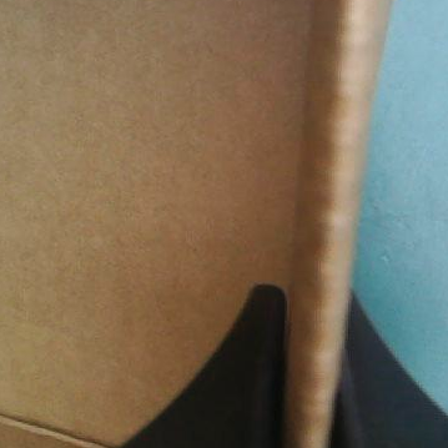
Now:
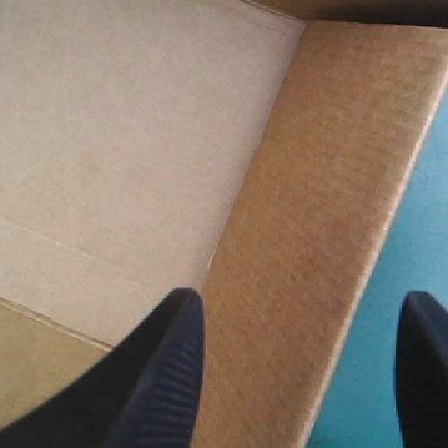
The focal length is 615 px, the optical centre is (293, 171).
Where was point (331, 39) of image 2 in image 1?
moved
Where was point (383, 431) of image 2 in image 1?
out of view
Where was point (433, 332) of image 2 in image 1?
on the gripper
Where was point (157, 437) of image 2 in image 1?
on the gripper
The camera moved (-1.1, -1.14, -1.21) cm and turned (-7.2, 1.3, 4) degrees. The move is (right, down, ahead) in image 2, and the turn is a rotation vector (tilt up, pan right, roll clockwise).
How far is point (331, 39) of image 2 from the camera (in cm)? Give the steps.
Match in image 1: it moved, so can't triangulate
Estimated depth ≈ 24.2 cm
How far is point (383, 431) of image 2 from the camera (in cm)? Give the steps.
Match in image 1: out of view, so can't triangulate
Estimated depth ≈ 28.6 cm
